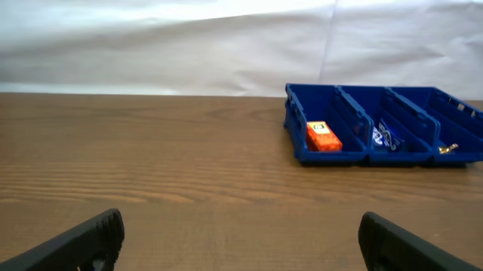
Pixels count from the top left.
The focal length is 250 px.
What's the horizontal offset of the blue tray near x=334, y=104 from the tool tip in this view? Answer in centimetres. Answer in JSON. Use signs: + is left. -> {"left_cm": -15.8}
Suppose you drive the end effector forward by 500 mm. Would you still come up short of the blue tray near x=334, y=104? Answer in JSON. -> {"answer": false}
